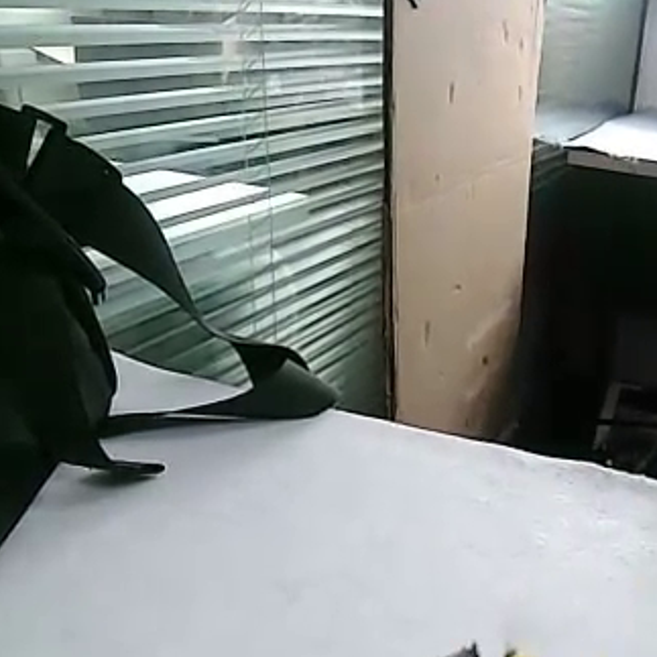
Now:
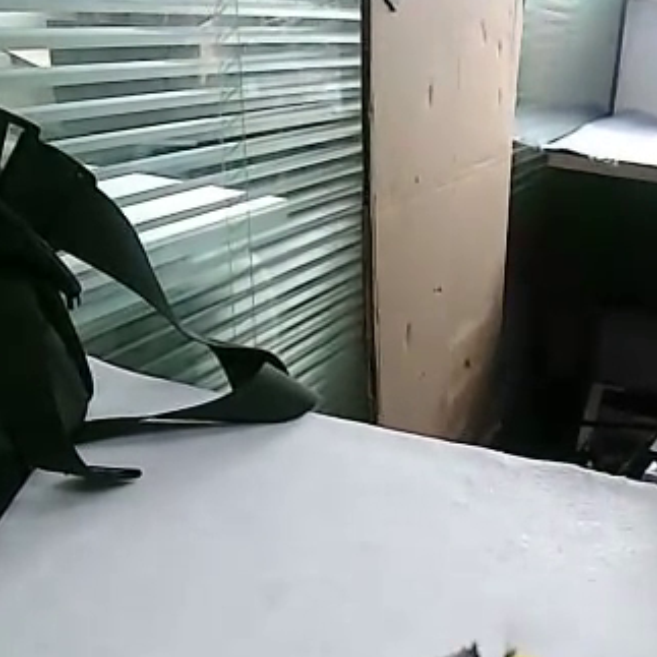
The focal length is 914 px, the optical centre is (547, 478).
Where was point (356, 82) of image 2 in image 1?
[378, 79]
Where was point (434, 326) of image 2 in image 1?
[453, 323]
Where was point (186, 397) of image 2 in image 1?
[207, 393]
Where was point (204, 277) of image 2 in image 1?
[226, 273]
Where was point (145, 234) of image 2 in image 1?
[169, 231]
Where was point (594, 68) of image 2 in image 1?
[615, 65]
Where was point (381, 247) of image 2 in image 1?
[400, 244]
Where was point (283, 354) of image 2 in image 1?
[303, 351]
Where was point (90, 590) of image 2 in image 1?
[113, 584]
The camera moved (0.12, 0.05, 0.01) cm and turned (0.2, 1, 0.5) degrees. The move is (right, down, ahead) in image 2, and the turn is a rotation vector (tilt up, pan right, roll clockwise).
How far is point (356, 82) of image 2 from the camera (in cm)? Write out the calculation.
Match in image 1: (378, 79)
Lens distortion: small
With the camera's turn undone = (378, 79) rotated by (-0.2, -1, -0.5) degrees = (358, 83)
Parallax in x = 358 - 356 = 2 px, too small to triangulate
Depth by eye ≈ 95.4 cm
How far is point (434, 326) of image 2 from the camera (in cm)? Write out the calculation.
Match in image 1: (453, 323)
Lens distortion: small
With the camera's turn undone = (453, 323) rotated by (-0.2, -1, -0.5) degrees = (436, 327)
Parallax in x = 436 - 434 = 2 px, too small to triangulate
Depth by eye ≈ 124.7 cm
